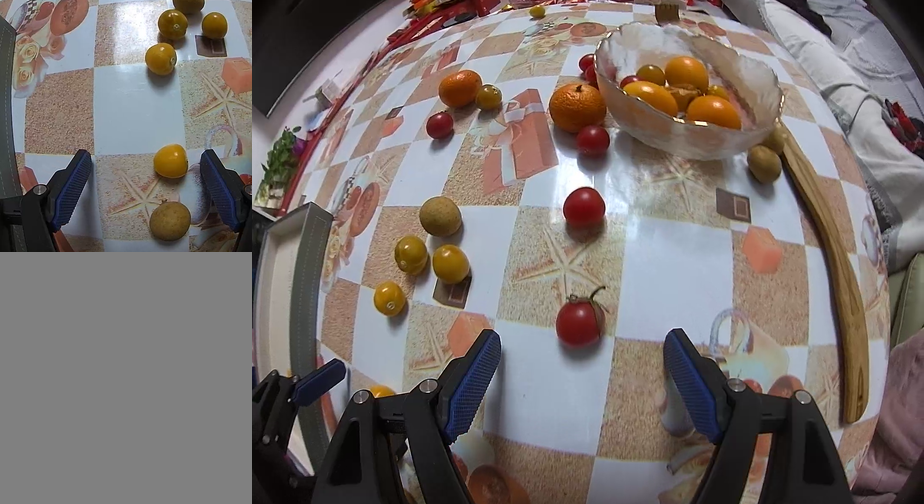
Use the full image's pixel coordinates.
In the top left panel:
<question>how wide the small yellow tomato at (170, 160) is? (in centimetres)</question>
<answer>2.1 cm.</answer>
